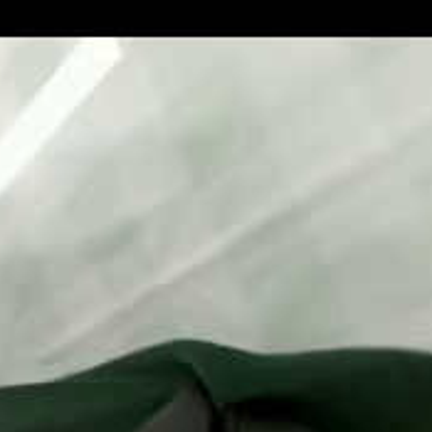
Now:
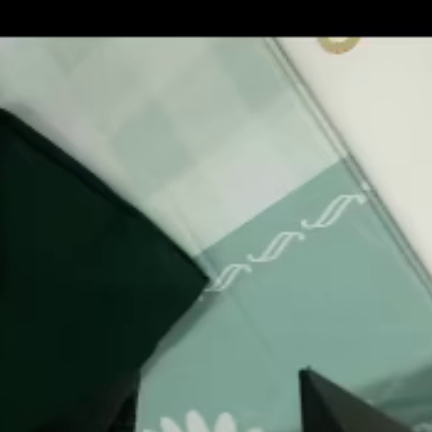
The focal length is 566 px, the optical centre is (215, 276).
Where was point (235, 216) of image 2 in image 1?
out of view
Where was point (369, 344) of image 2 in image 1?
out of view
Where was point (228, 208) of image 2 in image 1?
out of view
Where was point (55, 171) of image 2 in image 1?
out of view
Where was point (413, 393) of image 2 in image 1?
out of view
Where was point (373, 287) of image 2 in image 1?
out of view
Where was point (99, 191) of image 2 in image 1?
out of view
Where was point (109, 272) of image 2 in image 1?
out of view
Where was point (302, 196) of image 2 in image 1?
out of view
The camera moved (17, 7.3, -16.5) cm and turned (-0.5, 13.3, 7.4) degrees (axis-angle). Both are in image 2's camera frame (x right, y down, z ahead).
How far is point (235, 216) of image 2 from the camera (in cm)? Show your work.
Same point in image 1: out of view, so can't triangulate
Estimated depth ≈ 30.8 cm
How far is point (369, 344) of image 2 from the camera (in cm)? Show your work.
Same point in image 1: out of view, so can't triangulate
Estimated depth ≈ 29.5 cm
